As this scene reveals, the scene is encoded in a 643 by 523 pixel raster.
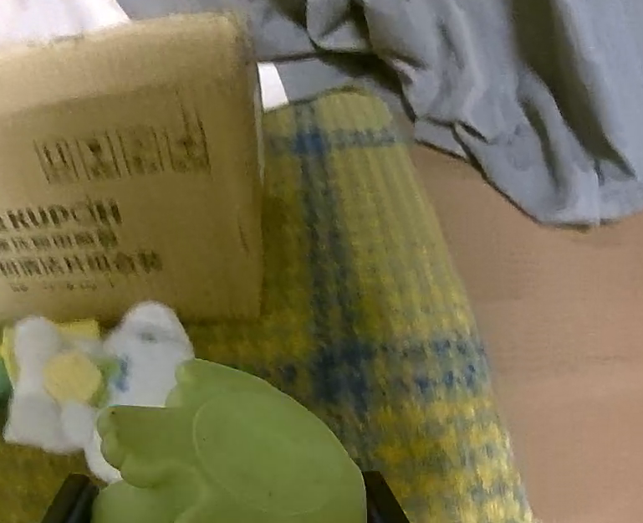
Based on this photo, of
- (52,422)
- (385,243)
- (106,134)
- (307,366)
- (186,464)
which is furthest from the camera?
(385,243)

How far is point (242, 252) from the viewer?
265mm

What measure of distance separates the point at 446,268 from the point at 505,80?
0.784 feet

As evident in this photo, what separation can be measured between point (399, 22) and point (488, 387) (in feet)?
1.06

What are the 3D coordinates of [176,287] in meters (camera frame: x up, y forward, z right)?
(-0.014, 0.280, -0.081)

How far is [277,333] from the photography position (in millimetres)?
300

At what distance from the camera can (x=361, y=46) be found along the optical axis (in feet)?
1.67

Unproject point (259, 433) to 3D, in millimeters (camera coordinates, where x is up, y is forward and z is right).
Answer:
(-35, 101, -12)

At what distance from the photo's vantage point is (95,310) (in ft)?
0.95

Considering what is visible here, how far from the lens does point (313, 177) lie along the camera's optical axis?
43.2 centimetres

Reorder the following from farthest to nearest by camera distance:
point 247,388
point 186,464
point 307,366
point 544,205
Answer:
point 544,205
point 307,366
point 247,388
point 186,464

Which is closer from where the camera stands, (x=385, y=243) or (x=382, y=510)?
(x=382, y=510)

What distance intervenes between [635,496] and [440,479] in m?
0.12

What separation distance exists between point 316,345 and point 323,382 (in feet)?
0.09

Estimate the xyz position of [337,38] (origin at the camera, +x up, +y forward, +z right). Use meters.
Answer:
(0.234, 0.507, 0.025)

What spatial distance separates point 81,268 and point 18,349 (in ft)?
0.23

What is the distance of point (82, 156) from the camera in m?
0.22

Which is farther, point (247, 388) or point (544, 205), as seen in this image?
point (544, 205)

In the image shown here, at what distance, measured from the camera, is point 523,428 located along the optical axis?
0.847 feet

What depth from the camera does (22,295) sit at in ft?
0.91

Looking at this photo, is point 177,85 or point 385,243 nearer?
point 177,85

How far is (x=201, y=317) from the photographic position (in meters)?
0.30

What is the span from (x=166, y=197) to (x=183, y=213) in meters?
0.01
